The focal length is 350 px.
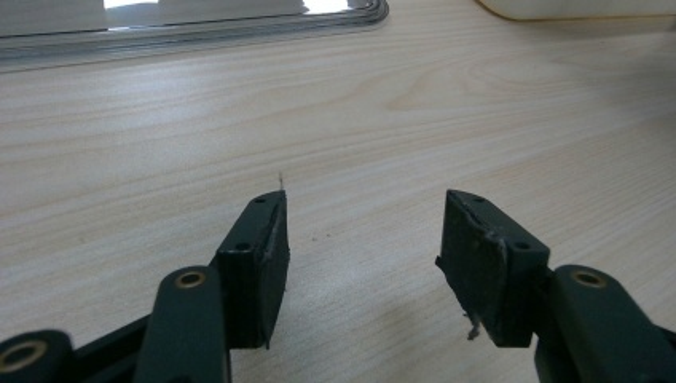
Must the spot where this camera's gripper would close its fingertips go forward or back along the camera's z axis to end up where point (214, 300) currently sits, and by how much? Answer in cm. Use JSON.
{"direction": "back", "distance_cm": 5.3}

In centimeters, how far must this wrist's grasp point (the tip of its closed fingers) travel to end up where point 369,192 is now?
3.4

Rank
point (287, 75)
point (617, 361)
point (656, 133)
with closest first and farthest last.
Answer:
point (617, 361) → point (287, 75) → point (656, 133)

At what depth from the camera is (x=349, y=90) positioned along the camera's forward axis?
0.610 ft

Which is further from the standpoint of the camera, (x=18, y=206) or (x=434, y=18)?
(x=434, y=18)

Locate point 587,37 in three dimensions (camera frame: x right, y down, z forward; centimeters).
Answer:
(21.7, -13.4, 29.8)

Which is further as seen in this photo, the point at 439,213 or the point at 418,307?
the point at 439,213

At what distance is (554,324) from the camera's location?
0.064m

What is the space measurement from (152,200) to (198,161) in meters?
0.023

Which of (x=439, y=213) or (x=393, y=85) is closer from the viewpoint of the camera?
(x=439, y=213)

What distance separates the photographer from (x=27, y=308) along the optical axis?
97 mm

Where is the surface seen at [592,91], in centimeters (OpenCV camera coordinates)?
(17.8, -7.0, 24.0)

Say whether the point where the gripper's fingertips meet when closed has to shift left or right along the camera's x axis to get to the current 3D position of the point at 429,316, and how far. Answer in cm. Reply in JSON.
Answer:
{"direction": "right", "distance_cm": 2.2}

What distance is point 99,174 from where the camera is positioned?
0.127 meters

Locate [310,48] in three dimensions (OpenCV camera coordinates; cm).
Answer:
(-1.6, -8.4, 20.3)

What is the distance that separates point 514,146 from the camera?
18.5 cm

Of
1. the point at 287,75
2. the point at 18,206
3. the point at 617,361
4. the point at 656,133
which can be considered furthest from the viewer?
the point at 656,133

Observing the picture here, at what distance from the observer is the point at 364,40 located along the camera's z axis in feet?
0.721

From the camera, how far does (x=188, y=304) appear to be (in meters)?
0.060

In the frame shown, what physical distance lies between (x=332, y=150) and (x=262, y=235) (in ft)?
0.284

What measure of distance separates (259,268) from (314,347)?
0.160 ft

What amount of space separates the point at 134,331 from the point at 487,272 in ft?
0.234

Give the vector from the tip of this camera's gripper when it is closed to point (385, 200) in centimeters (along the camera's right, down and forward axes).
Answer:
(1.0, -0.4, 3.2)

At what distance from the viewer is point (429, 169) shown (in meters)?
0.161

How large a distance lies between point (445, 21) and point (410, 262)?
211 millimetres

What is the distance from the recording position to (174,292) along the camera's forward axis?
0.206 ft

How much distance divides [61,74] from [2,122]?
1.30 inches
